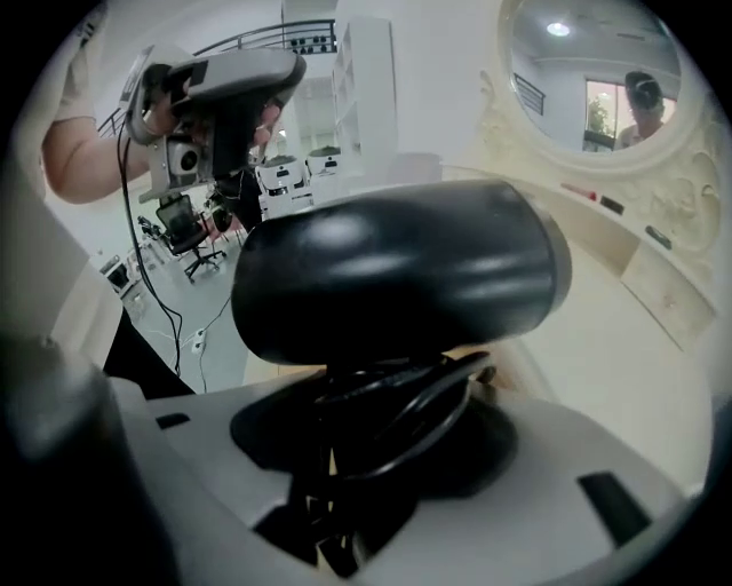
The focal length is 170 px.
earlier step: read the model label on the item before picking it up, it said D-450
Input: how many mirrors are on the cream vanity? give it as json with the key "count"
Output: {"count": 1}
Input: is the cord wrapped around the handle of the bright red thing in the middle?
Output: it's black, not red, but yes
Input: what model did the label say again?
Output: D-450
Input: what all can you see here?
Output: a hair dryer with a bundled cord, a cream vanity with a mirror, a person's arm holding a gripper device, an office chair, shelves and a railing.
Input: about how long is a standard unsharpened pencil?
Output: a standard new pencil is about 19 cm long, or around 7.5 inches.
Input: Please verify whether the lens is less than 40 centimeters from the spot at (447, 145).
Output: No.
